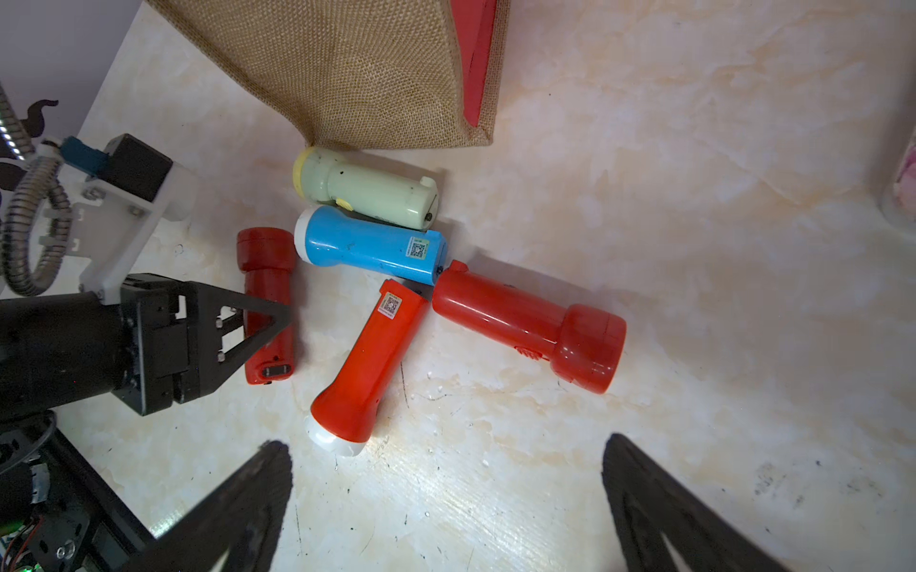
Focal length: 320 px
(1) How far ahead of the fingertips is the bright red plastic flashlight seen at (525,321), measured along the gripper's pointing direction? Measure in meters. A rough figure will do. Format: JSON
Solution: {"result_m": 0.11}
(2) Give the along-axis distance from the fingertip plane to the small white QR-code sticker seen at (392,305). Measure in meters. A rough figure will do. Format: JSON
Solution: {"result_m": 0.14}
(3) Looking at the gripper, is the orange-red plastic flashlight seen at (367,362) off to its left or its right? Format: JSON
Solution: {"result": "left"}
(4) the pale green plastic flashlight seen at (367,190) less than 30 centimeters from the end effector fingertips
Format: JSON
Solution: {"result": true}
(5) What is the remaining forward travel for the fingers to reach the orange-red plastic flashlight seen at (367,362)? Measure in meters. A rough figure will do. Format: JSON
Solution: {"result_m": 0.12}
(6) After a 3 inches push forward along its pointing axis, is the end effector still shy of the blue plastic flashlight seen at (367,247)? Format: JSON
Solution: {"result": true}
